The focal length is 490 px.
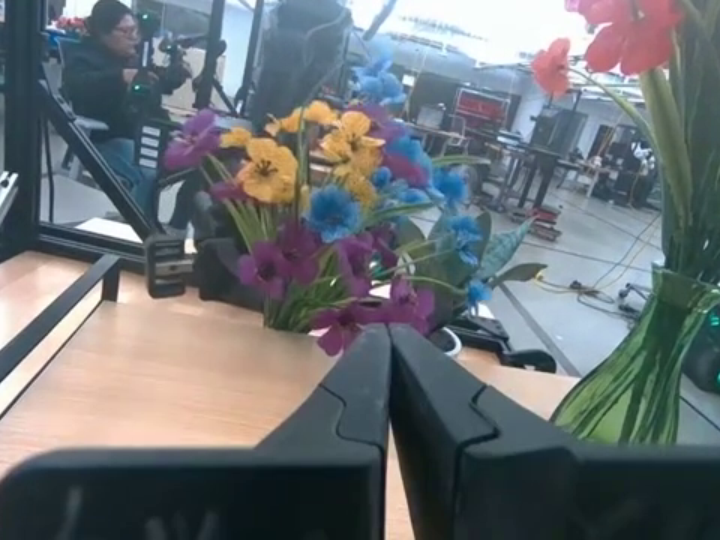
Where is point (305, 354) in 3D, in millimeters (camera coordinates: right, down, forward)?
(-38, 59, 340)

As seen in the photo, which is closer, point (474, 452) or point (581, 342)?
point (474, 452)

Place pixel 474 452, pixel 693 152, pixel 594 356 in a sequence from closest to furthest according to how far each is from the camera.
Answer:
pixel 474 452 < pixel 693 152 < pixel 594 356

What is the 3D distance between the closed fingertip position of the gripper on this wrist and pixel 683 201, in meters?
0.19

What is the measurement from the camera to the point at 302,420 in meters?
0.07

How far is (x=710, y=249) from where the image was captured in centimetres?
23.3

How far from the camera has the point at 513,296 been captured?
11.155 feet

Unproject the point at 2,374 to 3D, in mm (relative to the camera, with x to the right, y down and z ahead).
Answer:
(-148, 43, 197)

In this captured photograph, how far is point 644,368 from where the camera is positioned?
260mm

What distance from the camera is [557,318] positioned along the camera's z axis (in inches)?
125.73

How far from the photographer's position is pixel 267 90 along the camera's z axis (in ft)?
1.79

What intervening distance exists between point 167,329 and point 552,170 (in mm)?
4389

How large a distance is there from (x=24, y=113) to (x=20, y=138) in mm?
35

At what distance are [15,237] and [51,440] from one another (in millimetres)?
581

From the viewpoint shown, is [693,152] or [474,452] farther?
[693,152]

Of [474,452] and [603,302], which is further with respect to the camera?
[603,302]

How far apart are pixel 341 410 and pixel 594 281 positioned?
411.4 centimetres

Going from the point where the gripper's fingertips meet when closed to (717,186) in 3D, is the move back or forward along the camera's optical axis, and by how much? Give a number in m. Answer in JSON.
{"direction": "forward", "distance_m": 0.111}

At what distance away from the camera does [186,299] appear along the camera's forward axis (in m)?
0.44

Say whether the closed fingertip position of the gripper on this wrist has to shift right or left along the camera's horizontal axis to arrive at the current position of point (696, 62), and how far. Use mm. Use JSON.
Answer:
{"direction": "right", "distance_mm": 127}

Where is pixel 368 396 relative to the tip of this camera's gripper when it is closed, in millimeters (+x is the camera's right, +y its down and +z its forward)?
(-6, 1, -36)

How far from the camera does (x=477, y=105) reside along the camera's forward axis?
13.439ft

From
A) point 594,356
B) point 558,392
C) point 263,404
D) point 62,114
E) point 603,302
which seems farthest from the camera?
point 603,302

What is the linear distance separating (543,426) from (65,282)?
2.302ft

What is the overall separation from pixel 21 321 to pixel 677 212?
1.997 feet

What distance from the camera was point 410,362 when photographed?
88 mm

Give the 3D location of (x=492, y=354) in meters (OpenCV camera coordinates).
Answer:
(0.186, 0.119, 0.693)
